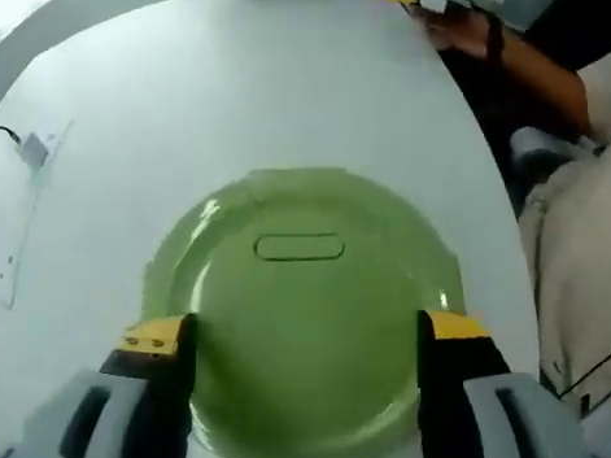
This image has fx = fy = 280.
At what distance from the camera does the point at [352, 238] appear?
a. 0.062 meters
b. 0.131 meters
b
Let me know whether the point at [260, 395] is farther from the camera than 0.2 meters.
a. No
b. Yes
a
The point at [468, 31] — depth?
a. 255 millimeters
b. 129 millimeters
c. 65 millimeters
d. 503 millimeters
a
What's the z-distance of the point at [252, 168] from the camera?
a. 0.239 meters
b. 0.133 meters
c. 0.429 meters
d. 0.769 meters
a
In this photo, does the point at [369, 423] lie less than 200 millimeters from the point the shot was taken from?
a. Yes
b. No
a
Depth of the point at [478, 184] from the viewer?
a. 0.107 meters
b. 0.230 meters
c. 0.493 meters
b
